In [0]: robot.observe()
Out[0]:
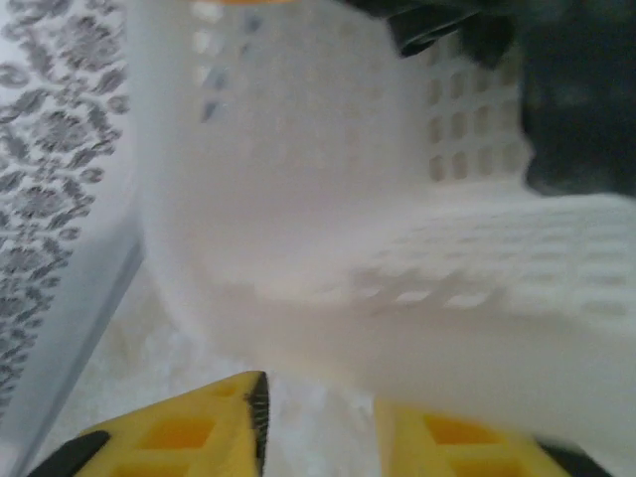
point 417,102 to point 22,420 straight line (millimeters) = 577
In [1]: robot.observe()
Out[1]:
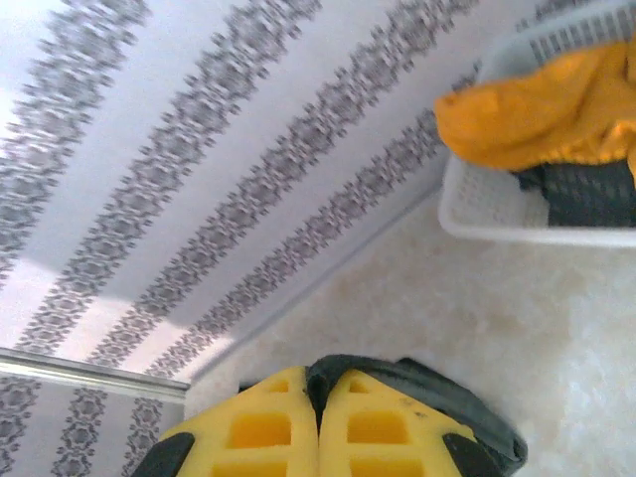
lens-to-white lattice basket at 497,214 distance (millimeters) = 455
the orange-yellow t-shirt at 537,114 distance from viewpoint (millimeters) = 399
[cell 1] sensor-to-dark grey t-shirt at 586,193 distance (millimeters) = 383
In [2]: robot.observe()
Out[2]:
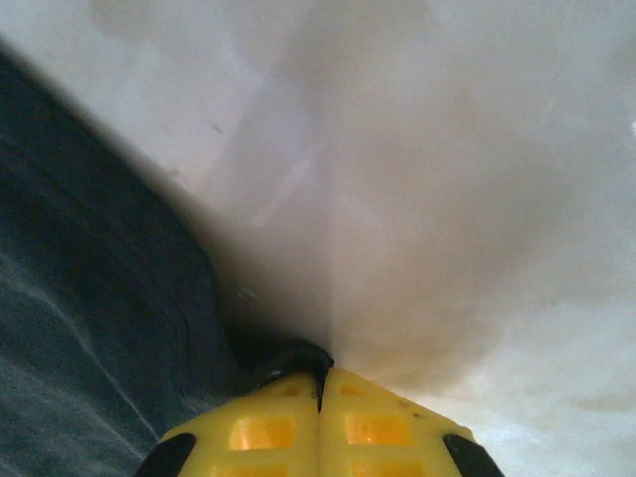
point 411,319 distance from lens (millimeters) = 79
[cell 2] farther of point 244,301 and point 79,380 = point 79,380
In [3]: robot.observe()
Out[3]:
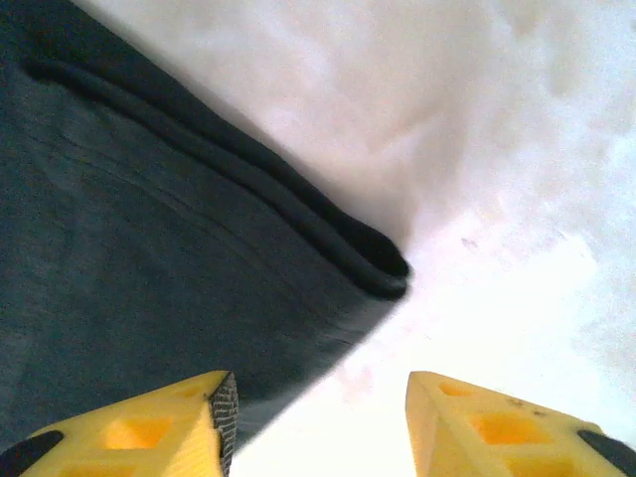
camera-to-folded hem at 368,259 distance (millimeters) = 128
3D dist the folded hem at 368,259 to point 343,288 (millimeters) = 13
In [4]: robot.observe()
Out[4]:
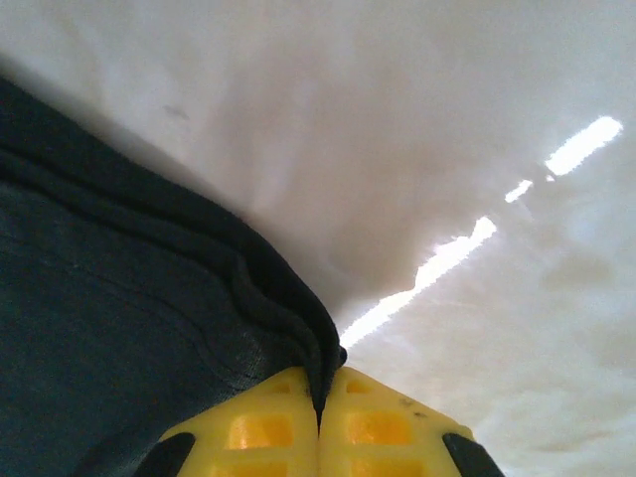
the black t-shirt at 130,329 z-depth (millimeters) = 116
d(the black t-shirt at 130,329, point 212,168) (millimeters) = 59
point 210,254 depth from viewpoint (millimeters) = 103
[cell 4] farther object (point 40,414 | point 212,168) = point 40,414
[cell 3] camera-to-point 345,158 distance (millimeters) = 114
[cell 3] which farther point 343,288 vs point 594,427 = point 343,288
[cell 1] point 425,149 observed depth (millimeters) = 575
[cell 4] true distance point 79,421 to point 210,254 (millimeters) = 94
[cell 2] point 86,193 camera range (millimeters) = 79
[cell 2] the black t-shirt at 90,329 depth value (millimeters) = 93
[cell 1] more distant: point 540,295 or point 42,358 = point 42,358
